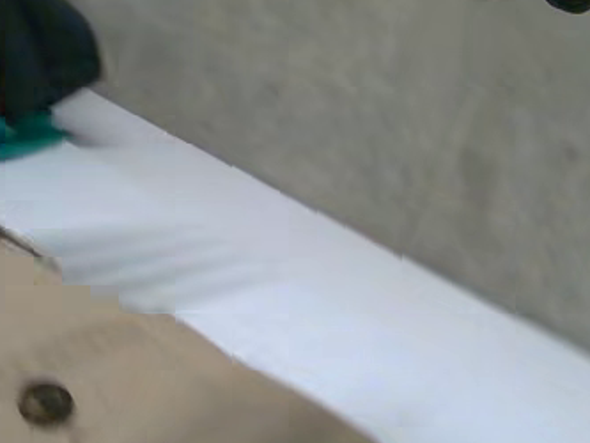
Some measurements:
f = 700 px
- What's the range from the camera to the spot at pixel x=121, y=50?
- Roughly 86.2cm.
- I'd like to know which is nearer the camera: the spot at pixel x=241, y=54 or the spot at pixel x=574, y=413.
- The spot at pixel x=574, y=413.
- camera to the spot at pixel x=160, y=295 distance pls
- Roughly 44.9cm.
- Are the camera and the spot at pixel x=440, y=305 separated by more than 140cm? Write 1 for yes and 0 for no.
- 0
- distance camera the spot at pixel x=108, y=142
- Roughly 71.6cm.
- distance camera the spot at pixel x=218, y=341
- Roughly 42.1cm.
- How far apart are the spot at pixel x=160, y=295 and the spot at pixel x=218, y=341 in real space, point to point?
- Roughly 5.5cm.
